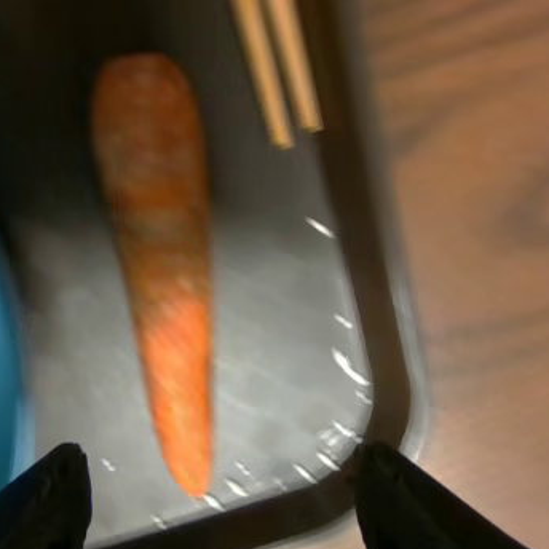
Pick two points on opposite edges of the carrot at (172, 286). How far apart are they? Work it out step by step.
True span ≈ 14.0 cm
Opposite edges: (134, 56), (206, 491)
Span in the image = √((206 - 134)² + (491 - 56)²) = 441 px
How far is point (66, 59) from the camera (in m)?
0.139
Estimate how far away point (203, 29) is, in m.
0.139
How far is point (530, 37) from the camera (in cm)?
14.8
